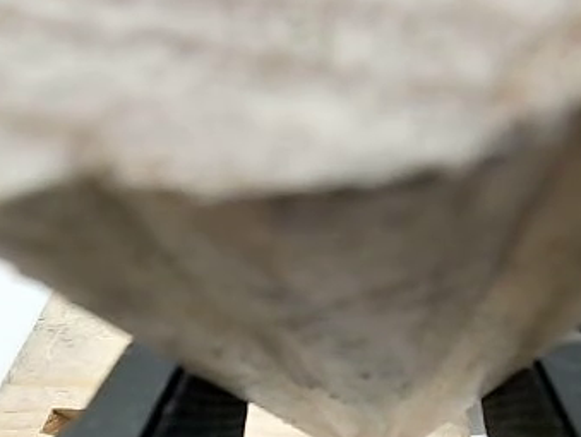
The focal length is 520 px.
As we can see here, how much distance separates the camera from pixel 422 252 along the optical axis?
42 mm

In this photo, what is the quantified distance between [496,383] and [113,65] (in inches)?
2.49

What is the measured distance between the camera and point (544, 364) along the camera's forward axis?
0.210 ft

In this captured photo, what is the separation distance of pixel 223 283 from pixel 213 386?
0.109 ft

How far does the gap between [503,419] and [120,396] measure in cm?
5.5

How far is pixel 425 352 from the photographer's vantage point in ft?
0.188

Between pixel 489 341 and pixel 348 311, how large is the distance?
0.77 inches

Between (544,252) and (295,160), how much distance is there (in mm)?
23

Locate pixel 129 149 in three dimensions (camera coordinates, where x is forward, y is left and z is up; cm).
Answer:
(3.9, 1.1, 0.5)

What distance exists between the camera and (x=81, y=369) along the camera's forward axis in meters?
0.292

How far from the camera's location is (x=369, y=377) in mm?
63

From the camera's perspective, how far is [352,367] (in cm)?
6.1

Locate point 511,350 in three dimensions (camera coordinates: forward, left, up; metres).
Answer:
(0.060, -0.027, -0.016)

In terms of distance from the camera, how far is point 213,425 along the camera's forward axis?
7.5cm

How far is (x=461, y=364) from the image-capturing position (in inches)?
2.42

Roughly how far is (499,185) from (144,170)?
0.025 m

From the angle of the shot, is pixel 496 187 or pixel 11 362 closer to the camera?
pixel 496 187

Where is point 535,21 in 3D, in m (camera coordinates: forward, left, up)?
(0.036, -0.017, 0.014)

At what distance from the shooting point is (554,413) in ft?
0.188

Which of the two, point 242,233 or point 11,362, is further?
point 11,362
